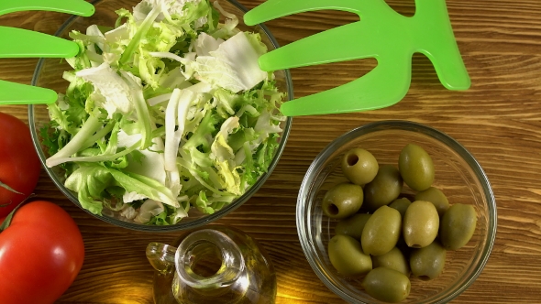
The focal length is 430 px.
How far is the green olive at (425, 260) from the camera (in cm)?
26.2
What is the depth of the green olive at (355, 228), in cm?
27.0
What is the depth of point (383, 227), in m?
0.254
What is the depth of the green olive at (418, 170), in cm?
26.6
